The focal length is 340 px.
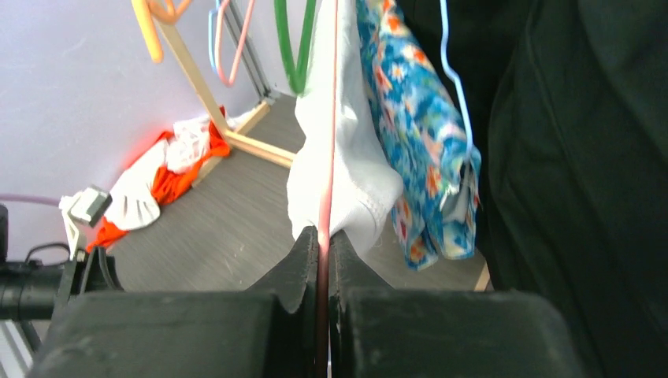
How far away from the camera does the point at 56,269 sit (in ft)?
1.166

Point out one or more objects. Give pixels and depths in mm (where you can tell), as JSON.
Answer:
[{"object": "pink hanger", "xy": [334, 94]}, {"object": "white garment", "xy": [346, 165]}, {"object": "black coat", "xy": [566, 173], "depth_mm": 173}, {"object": "skirt", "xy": [413, 150], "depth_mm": 285}]

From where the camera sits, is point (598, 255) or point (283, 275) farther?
point (598, 255)

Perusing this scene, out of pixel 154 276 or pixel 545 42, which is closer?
pixel 545 42

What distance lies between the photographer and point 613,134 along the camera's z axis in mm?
143

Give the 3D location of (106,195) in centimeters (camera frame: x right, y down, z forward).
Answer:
(-26.5, 0.3, 40.2)

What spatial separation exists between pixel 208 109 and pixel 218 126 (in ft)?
0.153

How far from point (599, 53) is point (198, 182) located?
0.725 metres

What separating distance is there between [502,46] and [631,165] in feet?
0.454

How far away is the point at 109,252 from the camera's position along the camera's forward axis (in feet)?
2.229

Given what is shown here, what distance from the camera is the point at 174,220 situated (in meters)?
0.695

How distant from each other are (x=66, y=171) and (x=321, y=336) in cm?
75.7

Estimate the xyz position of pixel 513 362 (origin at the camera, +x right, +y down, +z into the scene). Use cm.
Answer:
(1.6, 1.5, 2.9)

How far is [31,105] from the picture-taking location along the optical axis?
57.2cm

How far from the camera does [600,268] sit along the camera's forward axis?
0.175 metres

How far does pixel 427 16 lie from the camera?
0.951ft

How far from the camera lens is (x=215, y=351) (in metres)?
0.030

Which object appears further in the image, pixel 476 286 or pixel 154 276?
pixel 154 276
